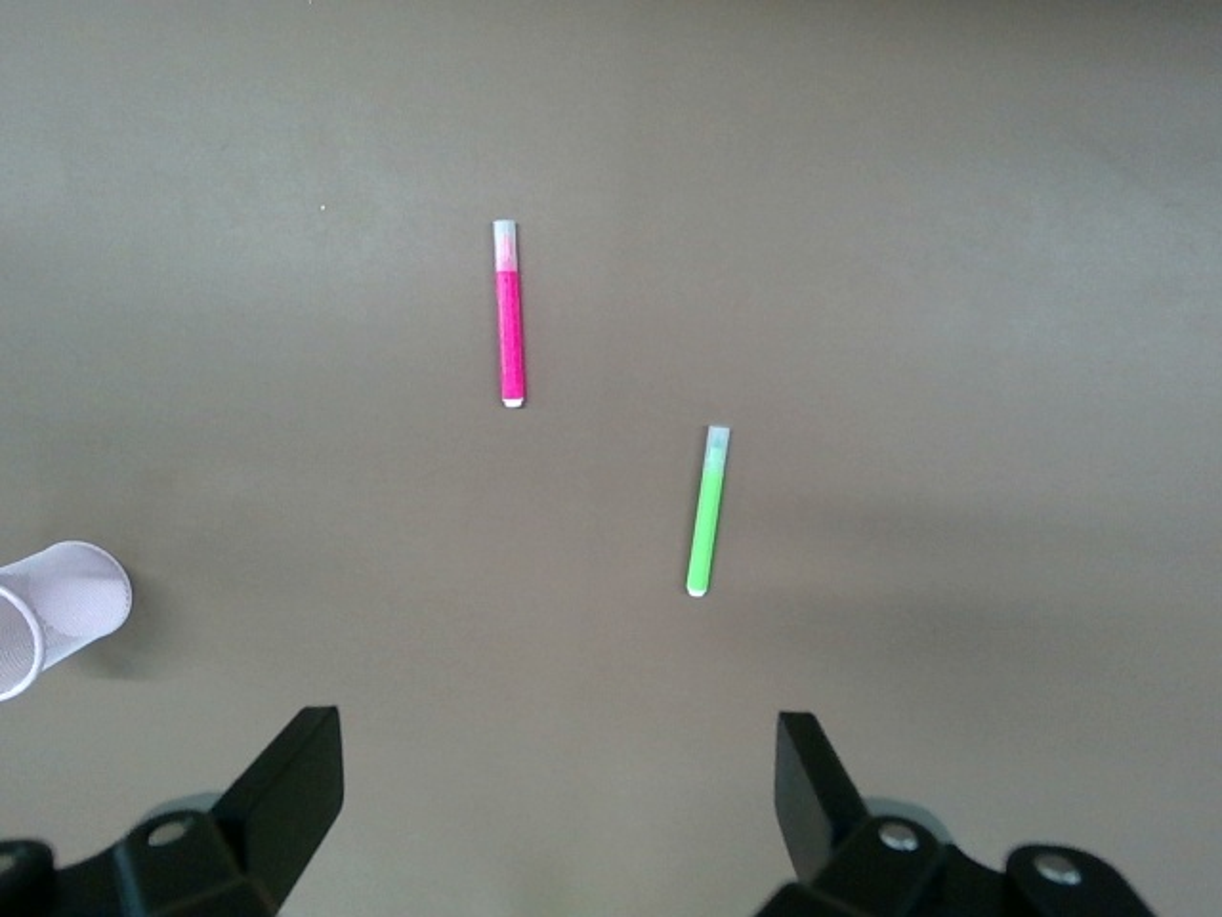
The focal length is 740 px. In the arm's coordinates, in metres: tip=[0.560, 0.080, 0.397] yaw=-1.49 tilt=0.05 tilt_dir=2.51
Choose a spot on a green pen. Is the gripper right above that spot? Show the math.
Green pen: pixel (707, 509)
Spot straight below the gripper: (614, 458)
Gap right in the image ≈ 0.070 m
Gap up in the image ≈ -0.039 m
Image right, in the arm's axes = (cos(yaw), sin(yaw)) = (cos(-1.49), sin(-1.49)) = (0.081, -0.997)
Image up, in the arm's axes = (-sin(yaw), cos(yaw)) = (0.997, 0.081)
Move = gap right · image right + gap up · image up = 0.070 · (0.081, -0.997) + (-0.039) · (0.997, 0.081) = (-0.033, -0.073) m
New position = tip + move = (0.560, 0.080) + (-0.033, -0.073) = (0.527, 0.007) m
Length of the move = √((-0.033)² + (-0.073)²) = 0.080 m
Lined up (within 0.02 m)? 0.080 ≥ 0.02, so no
